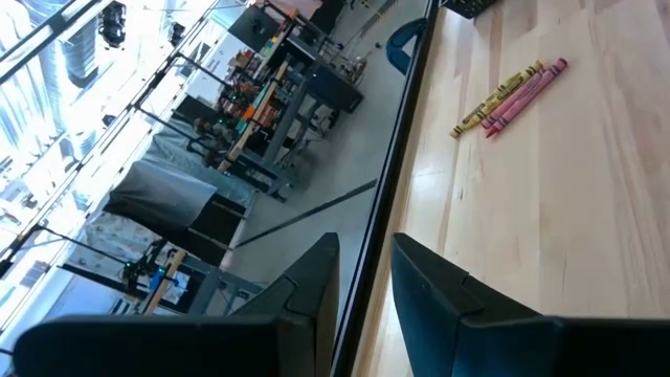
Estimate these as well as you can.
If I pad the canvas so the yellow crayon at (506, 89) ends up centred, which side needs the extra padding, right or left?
right
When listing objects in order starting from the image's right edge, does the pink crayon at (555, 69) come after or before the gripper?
before
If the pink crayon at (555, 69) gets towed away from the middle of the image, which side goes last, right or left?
left
